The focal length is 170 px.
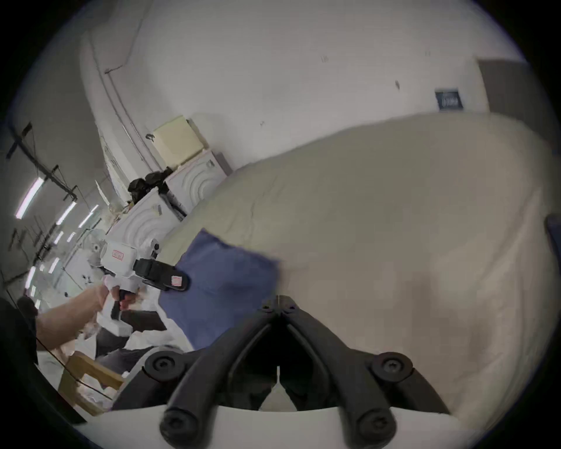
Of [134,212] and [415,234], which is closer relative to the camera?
[415,234]

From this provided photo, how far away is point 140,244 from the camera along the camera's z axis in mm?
902

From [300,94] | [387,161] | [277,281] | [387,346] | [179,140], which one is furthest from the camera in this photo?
[179,140]

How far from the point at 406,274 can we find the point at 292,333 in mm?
176

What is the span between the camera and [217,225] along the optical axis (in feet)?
1.951

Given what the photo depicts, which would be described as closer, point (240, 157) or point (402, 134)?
point (402, 134)

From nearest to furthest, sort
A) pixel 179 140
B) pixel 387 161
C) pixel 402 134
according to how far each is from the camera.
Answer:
pixel 387 161, pixel 402 134, pixel 179 140

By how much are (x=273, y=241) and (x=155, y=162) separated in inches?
89.57

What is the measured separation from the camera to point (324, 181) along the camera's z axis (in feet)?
1.437

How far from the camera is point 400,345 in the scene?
0.358 feet

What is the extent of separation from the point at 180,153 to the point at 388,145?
161.3cm

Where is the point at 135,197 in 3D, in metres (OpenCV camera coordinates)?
(-1.119, -0.208, 0.945)

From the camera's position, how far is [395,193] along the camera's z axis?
0.263 metres

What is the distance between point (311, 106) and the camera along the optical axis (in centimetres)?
88.8

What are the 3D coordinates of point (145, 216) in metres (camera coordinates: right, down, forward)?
(-0.981, -0.061, 0.945)

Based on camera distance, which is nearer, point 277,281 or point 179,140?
point 277,281

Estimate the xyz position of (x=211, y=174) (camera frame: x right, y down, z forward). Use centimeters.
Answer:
(-64.5, -47.3, 141.7)

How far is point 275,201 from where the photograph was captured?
0.493 meters

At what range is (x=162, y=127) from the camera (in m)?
1.120

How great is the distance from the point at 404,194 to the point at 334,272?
198 mm

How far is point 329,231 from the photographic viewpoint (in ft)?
0.934

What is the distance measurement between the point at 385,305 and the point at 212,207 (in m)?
0.875

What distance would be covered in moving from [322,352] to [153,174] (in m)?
1.557
